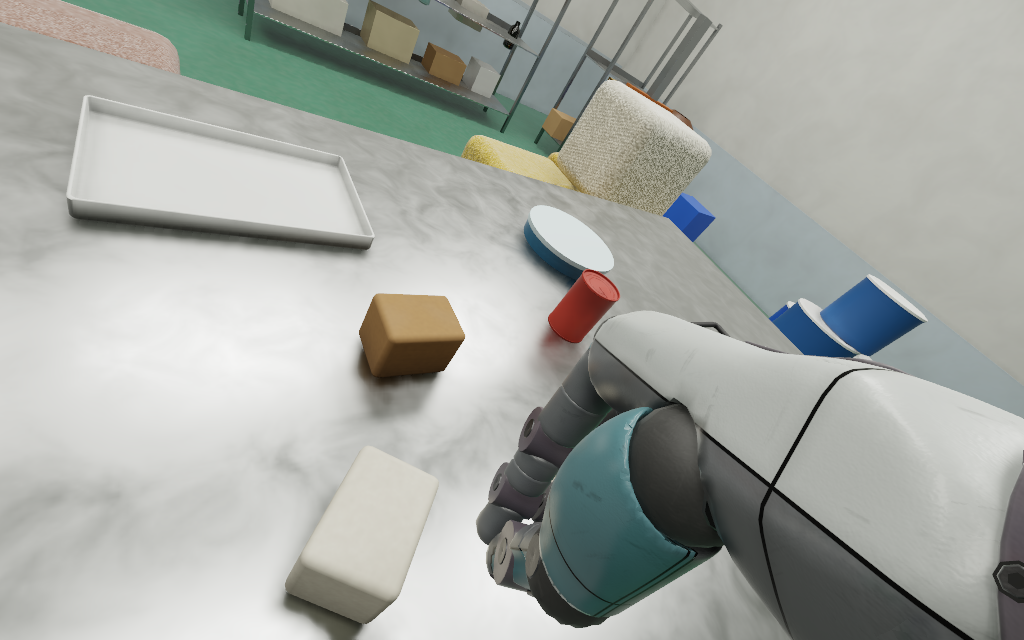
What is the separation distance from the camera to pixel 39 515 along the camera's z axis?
0.23m

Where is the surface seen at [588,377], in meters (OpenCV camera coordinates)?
(0.029, 0.022, 0.162)

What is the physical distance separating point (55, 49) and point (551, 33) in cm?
382.3

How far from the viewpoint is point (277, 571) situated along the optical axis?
0.26 meters

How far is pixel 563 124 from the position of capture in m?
4.11

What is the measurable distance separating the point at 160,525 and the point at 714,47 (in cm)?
604.9

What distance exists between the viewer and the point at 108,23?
1.30 metres

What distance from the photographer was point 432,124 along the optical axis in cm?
332.9

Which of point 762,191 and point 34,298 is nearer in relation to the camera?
point 34,298

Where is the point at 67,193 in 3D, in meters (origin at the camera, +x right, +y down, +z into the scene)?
(-0.365, -0.104, 0.345)

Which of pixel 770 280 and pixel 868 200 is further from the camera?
pixel 770 280

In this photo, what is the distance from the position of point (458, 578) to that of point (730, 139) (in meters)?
5.40

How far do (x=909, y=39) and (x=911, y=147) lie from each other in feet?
2.97

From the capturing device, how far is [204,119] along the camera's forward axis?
1.764ft

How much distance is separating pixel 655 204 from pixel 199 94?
1.65 metres

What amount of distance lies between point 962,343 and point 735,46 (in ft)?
11.74

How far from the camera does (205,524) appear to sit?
0.26 metres

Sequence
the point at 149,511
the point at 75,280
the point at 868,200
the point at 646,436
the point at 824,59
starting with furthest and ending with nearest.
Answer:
the point at 824,59 → the point at 868,200 → the point at 75,280 → the point at 149,511 → the point at 646,436

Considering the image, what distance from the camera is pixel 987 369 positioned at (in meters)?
3.18

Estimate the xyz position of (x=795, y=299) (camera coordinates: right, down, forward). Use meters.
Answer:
(2.791, -0.202, 4.136)

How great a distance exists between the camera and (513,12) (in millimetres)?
4506

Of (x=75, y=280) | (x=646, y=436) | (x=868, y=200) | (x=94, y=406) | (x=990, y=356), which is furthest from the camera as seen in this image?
(x=868, y=200)
